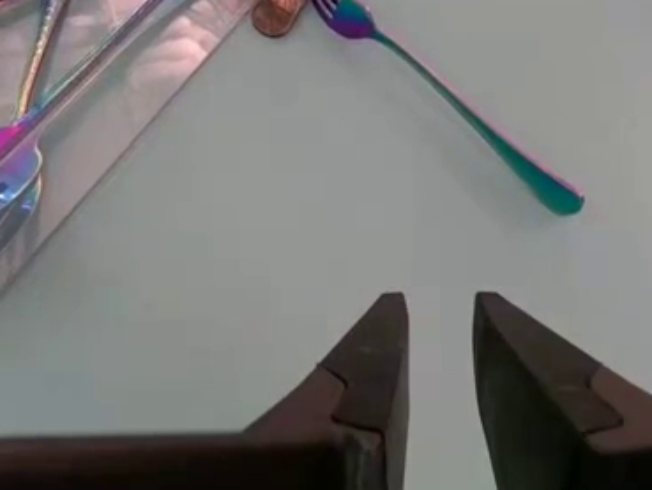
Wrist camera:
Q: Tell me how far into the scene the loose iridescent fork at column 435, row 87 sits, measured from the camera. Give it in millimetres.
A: 302 millimetres
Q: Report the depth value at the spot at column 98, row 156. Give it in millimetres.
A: 257 millimetres
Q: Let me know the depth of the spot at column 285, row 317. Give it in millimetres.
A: 252 millimetres
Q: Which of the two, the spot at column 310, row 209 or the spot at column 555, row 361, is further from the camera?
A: The spot at column 310, row 209
